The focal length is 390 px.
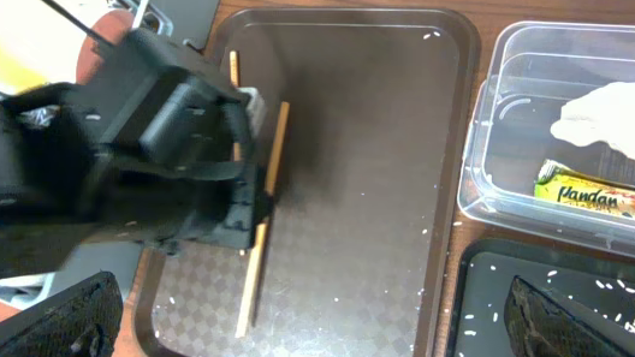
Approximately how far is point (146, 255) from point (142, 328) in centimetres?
7.7

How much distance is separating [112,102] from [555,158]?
34.2 cm

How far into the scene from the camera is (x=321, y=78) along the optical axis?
42.6cm

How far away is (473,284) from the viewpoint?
338 mm

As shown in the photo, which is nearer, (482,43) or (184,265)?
(482,43)

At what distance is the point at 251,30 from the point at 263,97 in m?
0.093

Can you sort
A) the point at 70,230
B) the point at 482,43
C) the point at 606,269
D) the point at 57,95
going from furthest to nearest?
the point at 482,43 > the point at 606,269 > the point at 57,95 > the point at 70,230

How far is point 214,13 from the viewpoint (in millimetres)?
490

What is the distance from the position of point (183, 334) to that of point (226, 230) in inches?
7.23

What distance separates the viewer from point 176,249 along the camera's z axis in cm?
27.5

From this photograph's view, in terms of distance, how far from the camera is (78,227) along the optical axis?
0.178m

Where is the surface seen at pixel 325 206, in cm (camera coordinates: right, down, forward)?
(0.8, 2.7, 39.2)

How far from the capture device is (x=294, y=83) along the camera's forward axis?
0.434 meters

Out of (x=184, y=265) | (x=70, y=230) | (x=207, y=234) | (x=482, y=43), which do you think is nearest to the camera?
(x=70, y=230)

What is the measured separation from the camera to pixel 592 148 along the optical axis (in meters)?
0.331

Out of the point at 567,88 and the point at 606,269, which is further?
the point at 567,88

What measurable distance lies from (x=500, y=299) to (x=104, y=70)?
1.087 ft

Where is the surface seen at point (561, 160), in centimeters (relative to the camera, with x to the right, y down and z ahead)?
(20.9, -1.6, 33.7)

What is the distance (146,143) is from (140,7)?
27.3 centimetres

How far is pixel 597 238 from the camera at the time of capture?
1.036ft

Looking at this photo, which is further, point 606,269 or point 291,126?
point 291,126

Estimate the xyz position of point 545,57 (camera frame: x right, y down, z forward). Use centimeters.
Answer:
(17.6, -9.4, 30.1)

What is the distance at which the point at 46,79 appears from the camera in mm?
441
